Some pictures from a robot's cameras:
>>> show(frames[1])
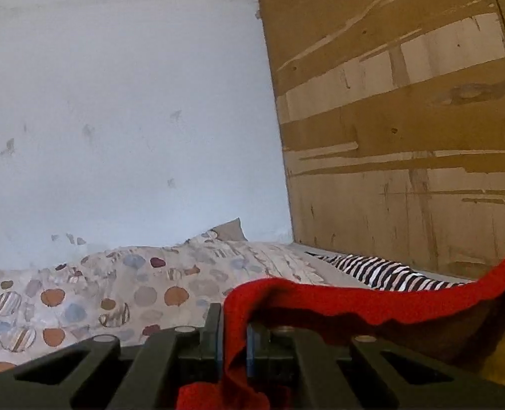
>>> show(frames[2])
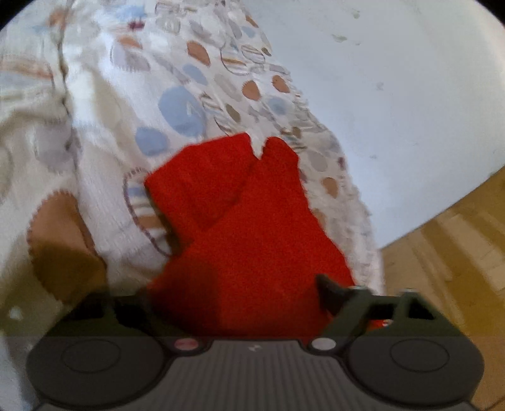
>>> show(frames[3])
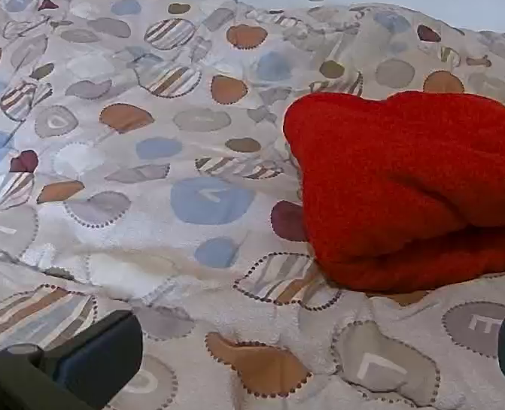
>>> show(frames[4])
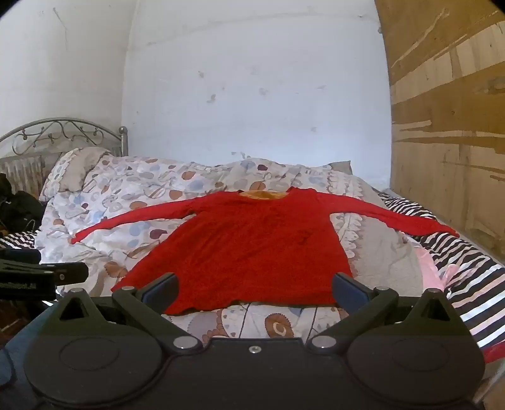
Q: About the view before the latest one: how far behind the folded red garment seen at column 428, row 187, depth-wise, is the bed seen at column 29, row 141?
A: 9.6 in
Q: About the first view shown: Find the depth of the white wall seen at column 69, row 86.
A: 61.2 in
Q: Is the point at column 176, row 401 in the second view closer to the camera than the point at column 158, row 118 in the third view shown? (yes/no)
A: yes
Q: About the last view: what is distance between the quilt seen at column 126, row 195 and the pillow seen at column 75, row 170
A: 18.2 in
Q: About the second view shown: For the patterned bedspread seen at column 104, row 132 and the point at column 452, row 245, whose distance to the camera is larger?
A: the point at column 452, row 245
